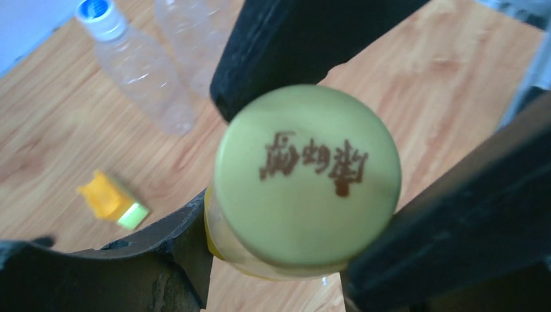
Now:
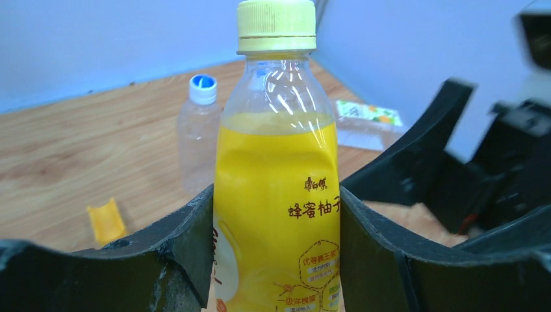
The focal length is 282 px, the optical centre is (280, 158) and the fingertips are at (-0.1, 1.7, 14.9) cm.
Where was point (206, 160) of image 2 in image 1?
[174, 90]
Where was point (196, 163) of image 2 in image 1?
[163, 100]
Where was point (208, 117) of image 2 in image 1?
[132, 50]
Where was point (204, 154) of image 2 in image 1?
[165, 86]
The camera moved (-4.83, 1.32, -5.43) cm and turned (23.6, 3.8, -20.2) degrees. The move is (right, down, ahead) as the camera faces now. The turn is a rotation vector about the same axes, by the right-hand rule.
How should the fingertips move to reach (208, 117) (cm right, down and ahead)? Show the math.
Match in image 1: (132, 50)
Lens distortion: small
Without the rotation = (132, 50) rotated by (-23.6, -3.8, 20.2) degrees = (148, 124)
Shift in x = 148 - 208 = -60 px
Pixels from centre = 148 - 280 = -132 px
Depth = (focal length × move right - pixels from centre × move ahead) / shift = (282 × (-4.83) - (-132) × (-5.43)) / (-60) = (-1362.06 - 716.76) / (-60) = -2078.82 / (-60) = 34.6 cm
Right of the camera = (x - centre x) × depth / focal length = (208 - 280) × 34.6 / 282 = -8.8 cm
Down from the camera = (y - centre y) × depth / focal length = (117 - 158) × 34.6 / 282 = -5.0 cm
From the fingertips = (right, down, depth) - fingertips = (-8.8, -5.0, 34.6) - (-0.1, 1.7, 14.9) = (-8.7, -6.7, 19.7) cm
Would closing now pinch that exact spot? no
